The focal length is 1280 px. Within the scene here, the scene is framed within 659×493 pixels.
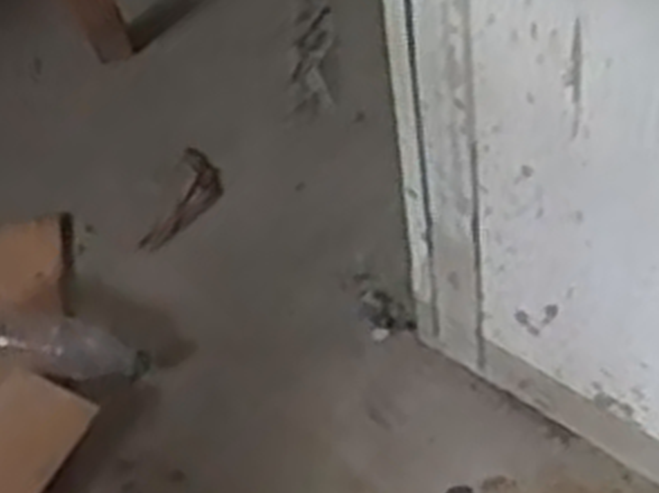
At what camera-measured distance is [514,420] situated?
1.677m

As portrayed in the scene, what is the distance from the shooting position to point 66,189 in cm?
182.8

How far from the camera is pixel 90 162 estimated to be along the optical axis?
1.861m

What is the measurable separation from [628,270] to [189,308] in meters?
0.730

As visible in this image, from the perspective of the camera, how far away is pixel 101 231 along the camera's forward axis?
5.954 feet

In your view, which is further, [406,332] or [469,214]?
[406,332]

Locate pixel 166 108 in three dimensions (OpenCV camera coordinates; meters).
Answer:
(-0.242, -0.205, 1.922)

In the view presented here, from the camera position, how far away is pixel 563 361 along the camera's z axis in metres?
1.529

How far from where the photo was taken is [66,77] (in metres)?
1.894

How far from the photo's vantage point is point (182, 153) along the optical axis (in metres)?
1.890

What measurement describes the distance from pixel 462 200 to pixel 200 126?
0.612 m

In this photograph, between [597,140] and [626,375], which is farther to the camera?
[626,375]

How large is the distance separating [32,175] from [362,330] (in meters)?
0.513

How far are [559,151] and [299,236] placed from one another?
1.948 feet

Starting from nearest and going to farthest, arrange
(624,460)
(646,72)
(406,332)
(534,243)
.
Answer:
(646,72) < (534,243) < (624,460) < (406,332)

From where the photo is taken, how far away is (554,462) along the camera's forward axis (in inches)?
63.98

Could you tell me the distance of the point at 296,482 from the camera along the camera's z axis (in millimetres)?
1605

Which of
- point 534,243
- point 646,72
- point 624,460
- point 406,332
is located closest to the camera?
point 646,72

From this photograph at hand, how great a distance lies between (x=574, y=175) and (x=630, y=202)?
61 millimetres

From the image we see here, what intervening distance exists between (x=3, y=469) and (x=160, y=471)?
0.188 m

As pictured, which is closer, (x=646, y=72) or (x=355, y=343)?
(x=646, y=72)

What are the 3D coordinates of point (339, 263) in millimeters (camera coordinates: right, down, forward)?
(14, 24, 1784)

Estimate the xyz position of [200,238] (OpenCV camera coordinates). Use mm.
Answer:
(-179, -11, 1791)
